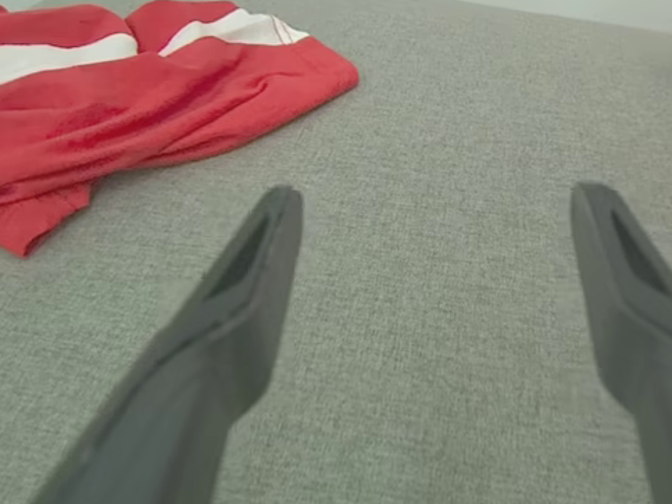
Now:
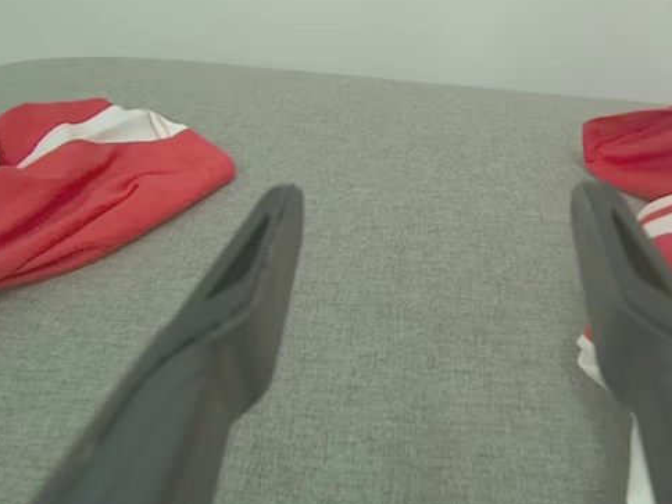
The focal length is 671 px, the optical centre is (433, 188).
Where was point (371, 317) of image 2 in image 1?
[499, 225]
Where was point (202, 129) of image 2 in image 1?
[323, 38]
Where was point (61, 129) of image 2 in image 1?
[193, 26]
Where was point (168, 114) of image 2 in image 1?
[291, 21]
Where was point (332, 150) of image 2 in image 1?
[452, 66]
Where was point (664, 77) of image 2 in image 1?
out of view
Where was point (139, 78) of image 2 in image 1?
out of view
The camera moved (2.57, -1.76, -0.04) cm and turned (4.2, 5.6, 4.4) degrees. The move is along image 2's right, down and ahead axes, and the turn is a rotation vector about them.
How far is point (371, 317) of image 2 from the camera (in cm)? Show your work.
Match in image 1: (499, 225)
Lens distortion: small
With the camera's turn undone = (499, 225) rotated by (-4.2, -5.6, -4.4) degrees = (438, 272)
Parallax in x = 438 - 371 = 67 px
Pixels from centre = 438 - 433 = 5 px
Depth = (focal length * move right - pixels from centre * move ahead) / parallax = (671 * 2.57 - 5 * (-0.04)) / 67 = (1724.47 - (-0.2)) / 67 = 1724.67 / 67 = 25.7 cm
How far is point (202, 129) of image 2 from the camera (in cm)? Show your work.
Match in image 1: (323, 38)
Lens distortion: small
With the camera's turn undone = (323, 38) rotated by (-4.2, -5.6, -4.4) degrees = (247, 98)
Parallax in x = 247 - 202 = 45 px
Pixels from centre = 247 - 433 = -186 px
Depth = (focal length * move right - pixels from centre * move ahead) / parallax = (671 * 2.57 - (-186) * (-0.04)) / 45 = (1724.47 - 7.44) / 45 = 1717.03 / 45 = 38.2 cm
